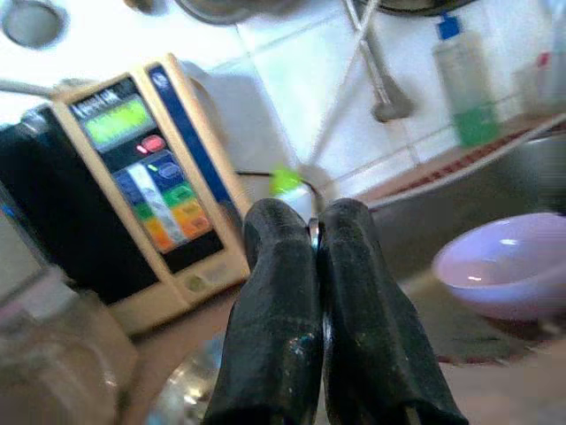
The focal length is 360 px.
Q1. From this vantage point, how far off is the point at 133,359, in centimetres? Tell me briefly.
A1. The point at 133,359 sits about 36.9 cm away.

Q2. Based on this photo, what's the distance between the point at 299,304 and the point at 254,311, in centimetres? Tell me briefly.
A2. roughly 0.8 cm

Q3. Distance between the point at 485,134 and the point at 103,284 please
Give it in centimetres. Tell me briefly.
A3. About 59.8 cm, straight-line.

Q4. What's the length of the vector from the point at 559,147 to the point at 76,299, in centimetres? Tell me briefly.
A4. Looks like 64.6 cm.

Q5. Please verify whether the lens is less than 80 cm from the point at 559,147. (yes/no)
A5. yes

